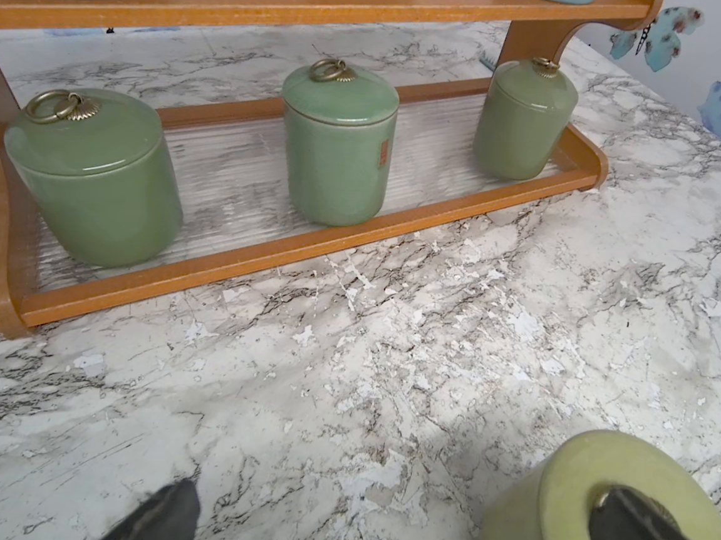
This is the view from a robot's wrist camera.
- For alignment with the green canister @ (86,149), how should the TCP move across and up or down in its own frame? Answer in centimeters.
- left by 15.8 cm, then up by 3.9 cm
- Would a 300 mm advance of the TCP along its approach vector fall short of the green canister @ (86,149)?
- no
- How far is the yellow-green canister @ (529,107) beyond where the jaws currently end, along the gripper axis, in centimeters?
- 30.3 cm
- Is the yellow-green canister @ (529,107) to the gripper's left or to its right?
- right
